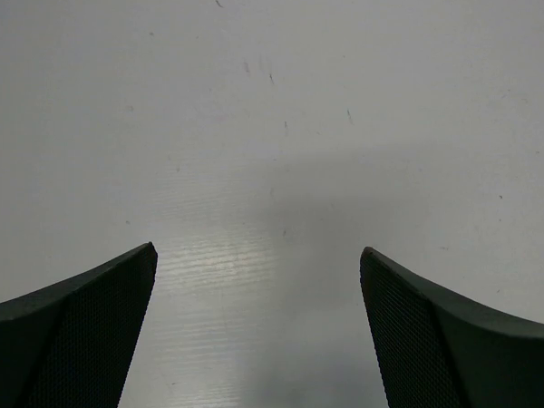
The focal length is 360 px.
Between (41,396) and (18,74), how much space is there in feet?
1.278

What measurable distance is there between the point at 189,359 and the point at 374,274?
215 millimetres

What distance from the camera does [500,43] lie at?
1.242ft

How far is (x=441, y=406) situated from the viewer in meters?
0.078

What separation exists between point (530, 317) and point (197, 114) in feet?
1.152

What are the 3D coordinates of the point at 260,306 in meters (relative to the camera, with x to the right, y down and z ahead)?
(-0.010, 0.087, 0.298)

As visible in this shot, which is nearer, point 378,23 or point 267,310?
point 267,310

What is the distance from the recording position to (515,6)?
0.393 meters

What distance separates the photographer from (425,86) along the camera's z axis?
1.187ft

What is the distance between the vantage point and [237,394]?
0.914ft

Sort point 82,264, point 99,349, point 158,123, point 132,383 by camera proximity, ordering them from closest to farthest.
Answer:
1. point 99,349
2. point 132,383
3. point 82,264
4. point 158,123

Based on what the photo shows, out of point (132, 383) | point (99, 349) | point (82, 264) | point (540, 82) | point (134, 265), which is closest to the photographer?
point (99, 349)

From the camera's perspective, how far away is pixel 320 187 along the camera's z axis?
0.329 meters

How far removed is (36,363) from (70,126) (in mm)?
324

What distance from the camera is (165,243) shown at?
312mm

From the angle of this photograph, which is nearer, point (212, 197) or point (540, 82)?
point (212, 197)

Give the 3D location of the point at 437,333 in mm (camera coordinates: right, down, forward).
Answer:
(37, 29, 79)

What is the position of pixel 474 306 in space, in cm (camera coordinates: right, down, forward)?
(5.0, 2.5, 8.7)

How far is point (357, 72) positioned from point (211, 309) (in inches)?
10.71

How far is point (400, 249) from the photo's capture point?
0.314 metres

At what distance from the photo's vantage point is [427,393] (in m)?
0.084

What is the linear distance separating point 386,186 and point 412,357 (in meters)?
0.255

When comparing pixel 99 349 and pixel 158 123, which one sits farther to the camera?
pixel 158 123
